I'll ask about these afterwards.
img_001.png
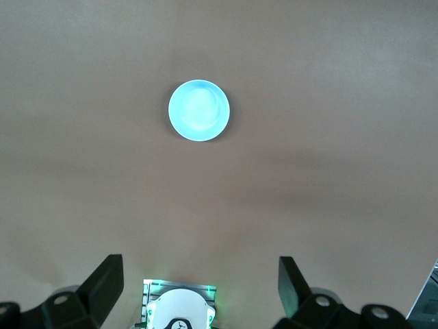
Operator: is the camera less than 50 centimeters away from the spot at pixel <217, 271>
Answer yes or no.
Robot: no
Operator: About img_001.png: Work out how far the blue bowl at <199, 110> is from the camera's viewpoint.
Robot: 56.2 centimeters
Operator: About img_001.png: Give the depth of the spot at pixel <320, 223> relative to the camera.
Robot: 65.9 centimeters
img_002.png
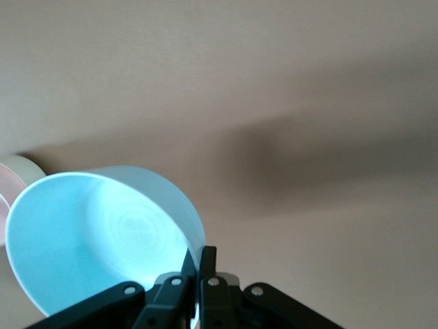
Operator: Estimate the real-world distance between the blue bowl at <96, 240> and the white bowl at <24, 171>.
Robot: 27.4 centimeters
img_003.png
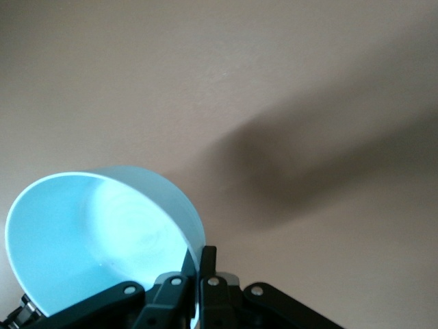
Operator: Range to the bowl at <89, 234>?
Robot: 19.0 centimeters
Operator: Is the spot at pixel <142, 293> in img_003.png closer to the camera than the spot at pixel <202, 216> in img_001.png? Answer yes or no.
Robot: yes
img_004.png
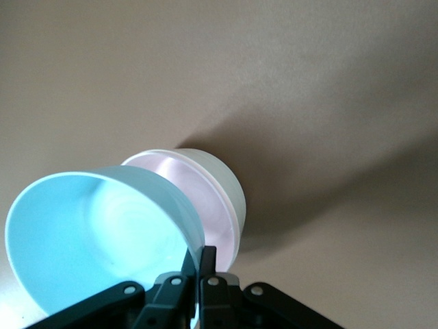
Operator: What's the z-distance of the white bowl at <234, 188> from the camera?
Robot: 21.6 centimeters
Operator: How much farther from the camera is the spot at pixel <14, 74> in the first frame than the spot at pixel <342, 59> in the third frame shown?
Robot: 28.9 centimeters
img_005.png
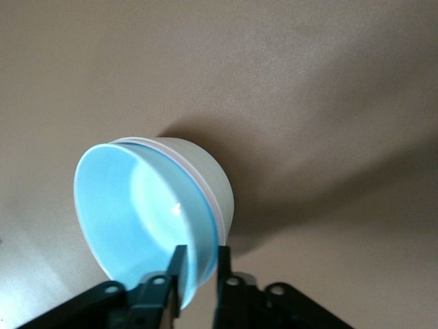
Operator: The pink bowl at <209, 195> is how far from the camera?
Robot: 16.4 centimeters
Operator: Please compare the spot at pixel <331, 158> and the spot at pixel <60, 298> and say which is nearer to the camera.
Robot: the spot at pixel <331, 158>
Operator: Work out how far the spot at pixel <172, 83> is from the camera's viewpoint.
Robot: 20.3 centimeters
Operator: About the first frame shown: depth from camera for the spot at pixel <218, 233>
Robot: 66.0 centimeters
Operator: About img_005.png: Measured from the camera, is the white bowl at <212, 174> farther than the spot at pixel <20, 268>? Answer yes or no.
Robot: no
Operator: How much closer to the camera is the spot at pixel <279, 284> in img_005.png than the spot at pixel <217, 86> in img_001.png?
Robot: 39.8 centimeters
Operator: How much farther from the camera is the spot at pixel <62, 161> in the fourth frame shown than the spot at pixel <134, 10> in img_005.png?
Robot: 13.8 centimeters
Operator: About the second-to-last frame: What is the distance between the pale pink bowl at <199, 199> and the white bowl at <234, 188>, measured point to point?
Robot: 3.2 centimeters
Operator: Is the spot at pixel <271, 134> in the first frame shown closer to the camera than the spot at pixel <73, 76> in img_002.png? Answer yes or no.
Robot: no
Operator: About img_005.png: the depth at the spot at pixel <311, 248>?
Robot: 19.6 centimeters
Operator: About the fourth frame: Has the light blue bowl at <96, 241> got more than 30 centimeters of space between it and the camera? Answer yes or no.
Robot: no
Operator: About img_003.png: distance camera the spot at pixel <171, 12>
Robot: 27.5 centimeters
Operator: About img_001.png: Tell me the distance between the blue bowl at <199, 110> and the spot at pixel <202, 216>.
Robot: 25.4 centimeters
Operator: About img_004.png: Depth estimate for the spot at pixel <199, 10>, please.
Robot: 20.1 centimeters
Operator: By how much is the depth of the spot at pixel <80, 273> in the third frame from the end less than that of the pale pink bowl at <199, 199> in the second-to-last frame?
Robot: 4.4 centimeters
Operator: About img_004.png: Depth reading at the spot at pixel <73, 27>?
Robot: 26.1 centimeters
